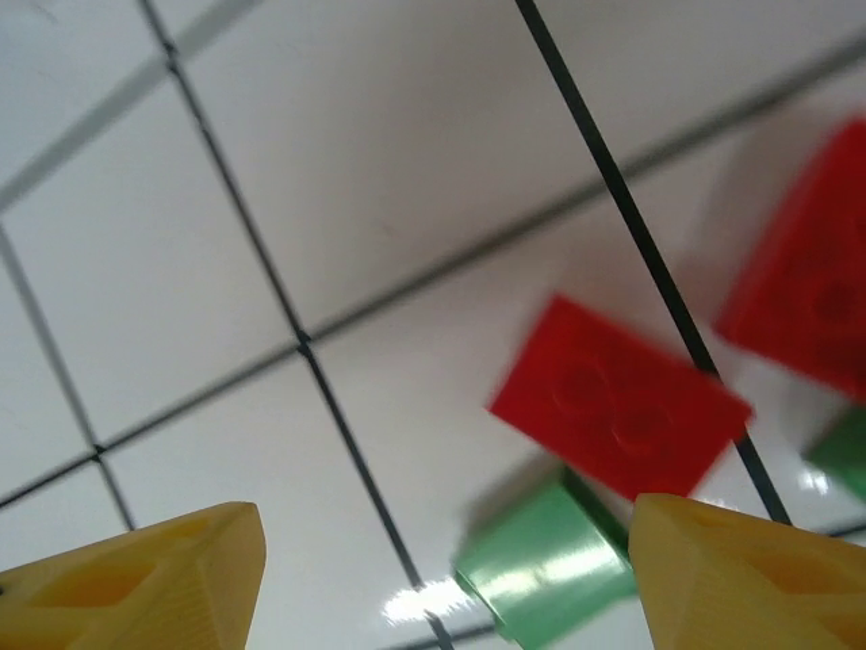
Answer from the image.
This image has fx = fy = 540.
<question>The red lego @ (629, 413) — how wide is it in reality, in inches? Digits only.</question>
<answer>1.3</answer>
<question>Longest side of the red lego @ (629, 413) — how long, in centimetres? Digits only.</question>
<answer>4.7</answer>
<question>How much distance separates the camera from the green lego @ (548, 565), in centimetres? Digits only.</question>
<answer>13.7</answer>
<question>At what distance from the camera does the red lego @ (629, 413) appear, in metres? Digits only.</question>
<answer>0.118</answer>
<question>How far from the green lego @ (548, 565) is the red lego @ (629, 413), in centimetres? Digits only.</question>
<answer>4.8</answer>
